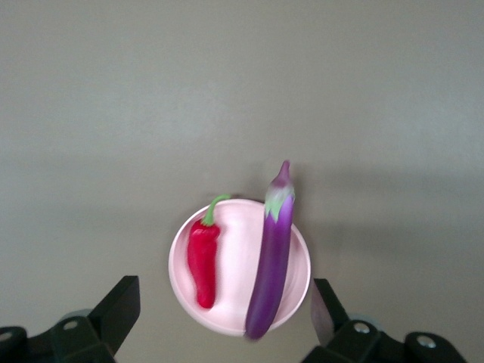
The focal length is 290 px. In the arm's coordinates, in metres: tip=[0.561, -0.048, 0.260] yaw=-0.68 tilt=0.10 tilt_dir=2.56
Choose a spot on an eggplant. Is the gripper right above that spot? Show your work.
Eggplant: pixel (268, 290)
Going straight down, the gripper lands at: (255, 211)
Offset right in the image ≈ 0.017 m
Offset up in the image ≈ -0.090 m
Image right, in the arm's axes = (cos(yaw), sin(yaw)) = (cos(-0.68), sin(-0.68)) = (0.778, -0.629)
Image up, in the arm's axes = (-sin(yaw), cos(yaw)) = (0.629, 0.778)
Move = offset right × image right + offset up × image up = 0.017 × (0.778, -0.629) + (-0.090) × (0.629, 0.778) = (-0.043, -0.081) m
New position = tip + move = (0.561, -0.048) + (-0.043, -0.081) = (0.518, -0.129) m
Distance to move = √((-0.043)² + (-0.081)²) = 0.092 m
Lined up (within 0.02 m)? 0.092 ≥ 0.02, so no
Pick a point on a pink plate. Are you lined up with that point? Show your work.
Pink plate: pixel (239, 217)
Going straight down, the gripper lands at: (255, 211)
Offset right in the image ≈ -0.024 m
Offset up in the image ≈ -0.009 m
Image right, in the arm's axes = (cos(yaw), sin(yaw)) = (cos(-0.68), sin(-0.68)) = (0.778, -0.629)
Image up, in the arm's axes = (-sin(yaw), cos(yaw)) = (0.629, 0.778)
Move = offset right × image right + offset up × image up = -0.024 × (0.778, -0.629) + (-0.009) × (0.629, 0.778) = (-0.024, 0.008) m
New position = tip + move = (0.561, -0.048) + (-0.024, 0.008) = (0.537, -0.040) m
Distance to move = √((-0.024)² + 0.008²) = 0.025 m
Lined up (within 0.02 m)? 0.025 ≥ 0.02, so no
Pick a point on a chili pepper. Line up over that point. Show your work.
Chili pepper: pixel (204, 231)
Going straight down, the gripper lands at: (255, 211)
Offset right in the image ≈ -0.066 m
Offset up in the image ≈ -0.020 m
Image right, in the arm's axes = (cos(yaw), sin(yaw)) = (cos(-0.68), sin(-0.68)) = (0.778, -0.629)
Image up, in the arm's axes = (-sin(yaw), cos(yaw)) = (0.629, 0.778)
Move = offset right × image right + offset up × image up = -0.066 × (0.778, -0.629) + (-0.020) × (0.629, 0.778) = (-0.064, 0.026) m
New position = tip + move = (0.561, -0.048) + (-0.064, 0.026) = (0.497, -0.022) m
Distance to move = √((-0.064)² + 0.026²) = 0.069 m
Lined up to begin with (within 0.02 m)? 0.069 ≥ 0.02, so no
